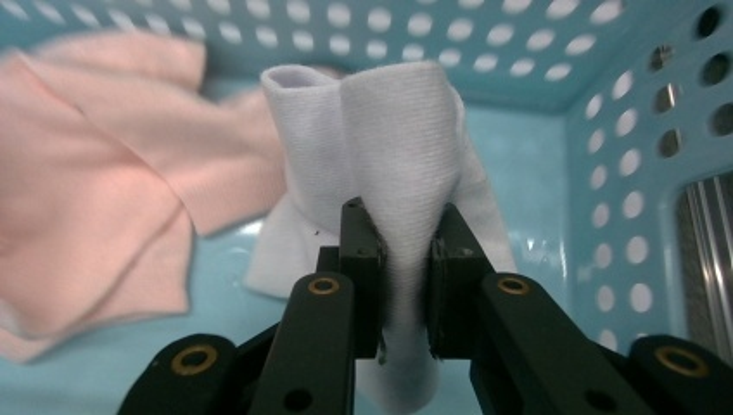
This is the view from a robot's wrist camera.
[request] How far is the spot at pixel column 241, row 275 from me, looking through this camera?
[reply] around 14.8 cm
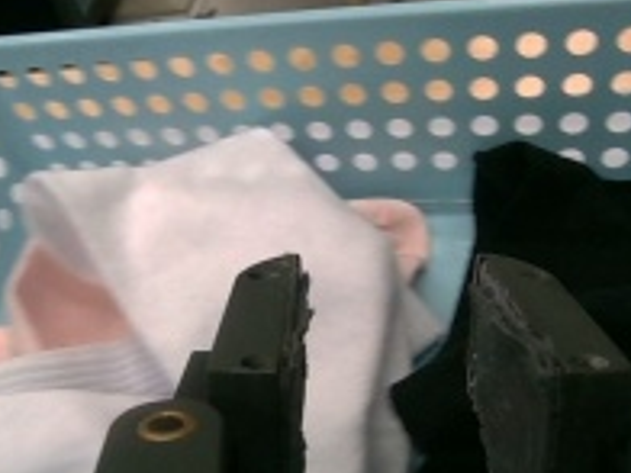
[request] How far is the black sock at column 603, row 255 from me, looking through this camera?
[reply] around 21.5 cm
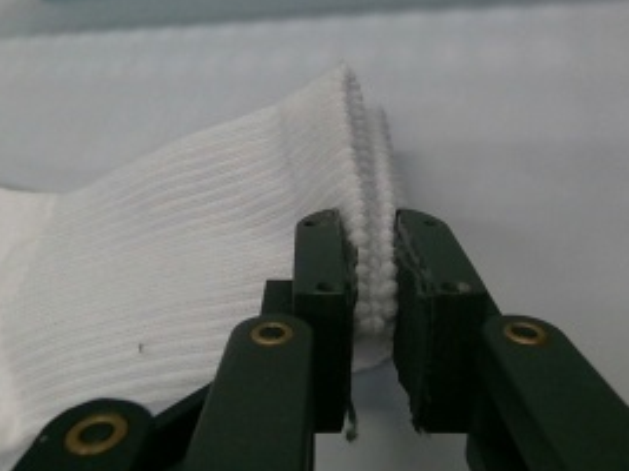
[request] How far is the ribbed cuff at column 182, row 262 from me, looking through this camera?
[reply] around 13.6 cm
